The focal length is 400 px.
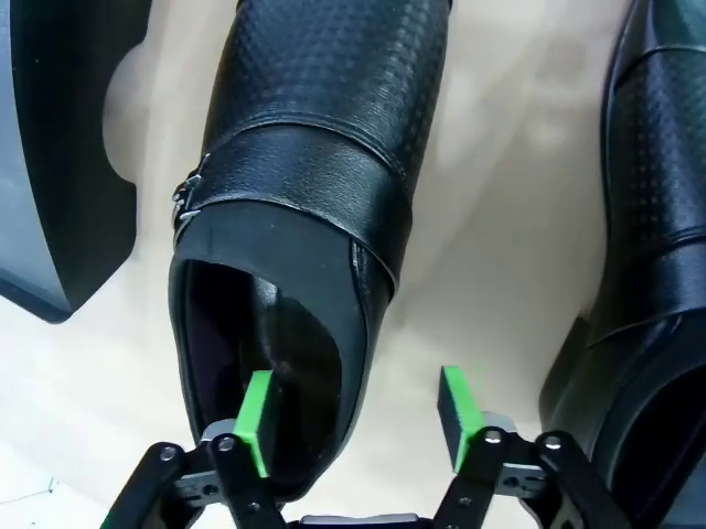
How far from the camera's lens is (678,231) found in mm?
97

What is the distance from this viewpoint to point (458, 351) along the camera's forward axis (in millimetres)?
201

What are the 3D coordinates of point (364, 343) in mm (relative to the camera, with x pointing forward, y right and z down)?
(101, 4, 18)

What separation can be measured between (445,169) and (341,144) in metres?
0.071

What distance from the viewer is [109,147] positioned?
0.191 metres

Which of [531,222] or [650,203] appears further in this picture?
[531,222]

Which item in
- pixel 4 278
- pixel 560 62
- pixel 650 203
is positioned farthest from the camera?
pixel 4 278

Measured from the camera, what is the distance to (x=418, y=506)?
256mm

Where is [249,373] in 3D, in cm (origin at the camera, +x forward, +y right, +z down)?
(14.7, -3.8, 3.8)

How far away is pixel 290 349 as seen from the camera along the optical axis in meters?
0.147

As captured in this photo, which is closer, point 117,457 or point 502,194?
point 502,194

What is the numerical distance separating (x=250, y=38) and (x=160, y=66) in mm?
79

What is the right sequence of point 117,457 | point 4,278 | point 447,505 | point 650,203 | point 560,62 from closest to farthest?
1. point 447,505
2. point 650,203
3. point 560,62
4. point 4,278
5. point 117,457

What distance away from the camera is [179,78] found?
171 mm

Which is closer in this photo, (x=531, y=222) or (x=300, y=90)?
(x=300, y=90)

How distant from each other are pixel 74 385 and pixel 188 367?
0.253 meters

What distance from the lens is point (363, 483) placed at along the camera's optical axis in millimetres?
254

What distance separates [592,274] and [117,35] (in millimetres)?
259

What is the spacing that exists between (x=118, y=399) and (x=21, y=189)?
0.682 feet

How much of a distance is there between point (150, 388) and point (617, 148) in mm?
314

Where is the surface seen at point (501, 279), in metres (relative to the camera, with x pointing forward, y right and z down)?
(0.182, 0.072, 0.003)

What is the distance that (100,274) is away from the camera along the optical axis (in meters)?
0.185

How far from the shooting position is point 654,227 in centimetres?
10.8
